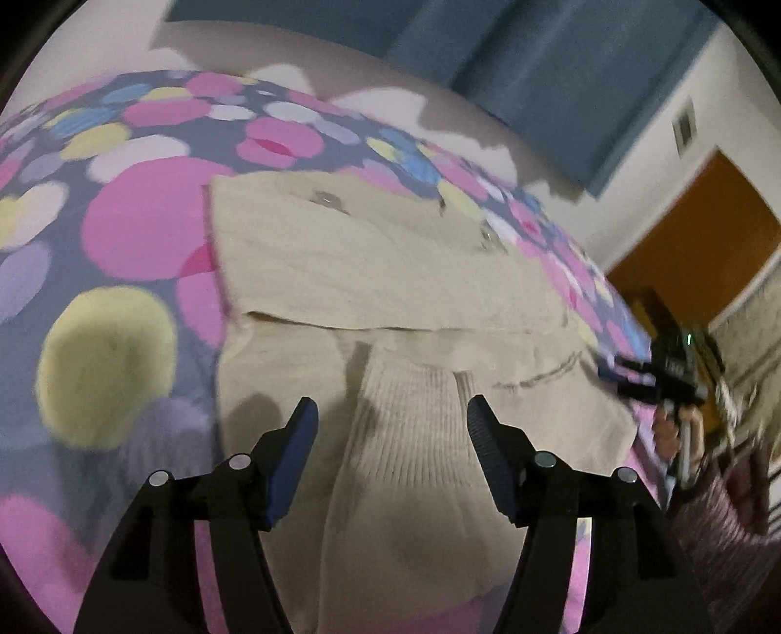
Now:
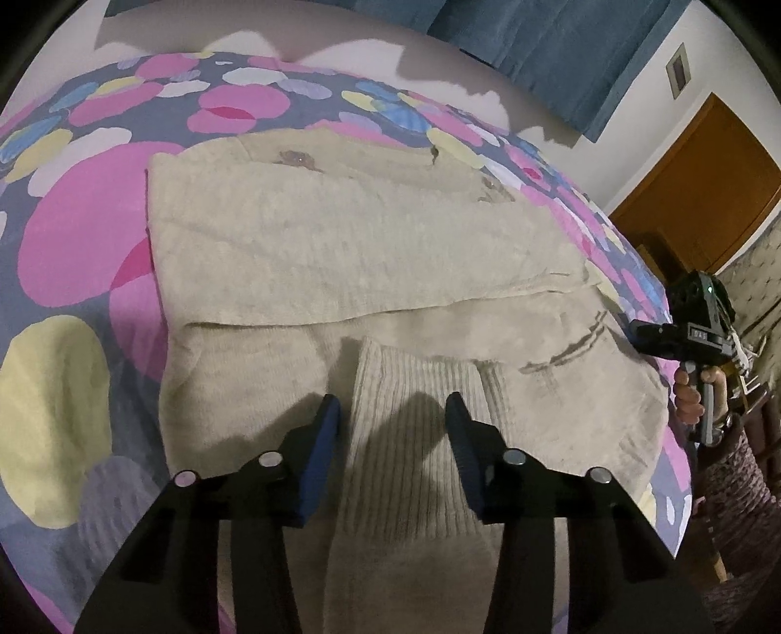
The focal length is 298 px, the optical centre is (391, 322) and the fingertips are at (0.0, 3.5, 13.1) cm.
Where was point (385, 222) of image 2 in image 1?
[396, 259]
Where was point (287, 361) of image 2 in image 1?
[315, 350]
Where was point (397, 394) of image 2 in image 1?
[393, 383]
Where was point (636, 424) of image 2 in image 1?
[598, 446]
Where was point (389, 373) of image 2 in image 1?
[389, 369]
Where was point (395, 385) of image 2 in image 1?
[392, 378]
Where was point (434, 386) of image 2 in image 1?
[421, 382]
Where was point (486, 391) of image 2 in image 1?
[459, 392]
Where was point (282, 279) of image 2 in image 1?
[316, 291]
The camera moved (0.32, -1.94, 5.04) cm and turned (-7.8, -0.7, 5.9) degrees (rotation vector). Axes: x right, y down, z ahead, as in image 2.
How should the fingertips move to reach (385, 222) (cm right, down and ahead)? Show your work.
Match in image 1: (396, 259)
Lens distortion: small
Without the rotation = (396, 259) rotated by (7.8, 0.7, -5.9) degrees = (391, 215)
Shift in y = 215 - 222 = -7 px, too small to triangulate
Estimated depth: about 20.7 cm
Right of the camera: about -0.4 cm
Down from the camera: about -7.3 cm
Offset = (right, down, depth) - fingertips = (-0.4, -7.3, 20.7) - (0.0, 3.5, 13.1) = (-0.4, -10.8, 7.6) cm
If I closed now, would that point be between the fingertips? no
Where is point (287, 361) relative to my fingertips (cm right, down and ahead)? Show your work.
Match in image 1: (315, 350)
Lens distortion: small
Without the rotation = (315, 350) rotated by (7.8, 0.7, -5.9) degrees = (320, 317)
Shift in y = 317 - 361 = -44 px
Pixels from centre = 317 - 322 = -5 px
Depth = (focal length * move down - pixels from centre * move ahead) / shift = (298 * (-1.94) - (-5) * 5.04) / (-44) = (-578.12 - (-25.2)) / (-44) = -552.92 / (-44) = 12.6 cm
Right of the camera: about -4.6 cm
Down from the camera: about 1.7 cm
Offset = (right, down, depth) - fingertips = (-4.6, 1.7, 12.6) - (0.0, 3.5, 13.1) = (-4.6, -1.8, -0.5) cm
If I closed now, would that point be between the fingertips? maybe
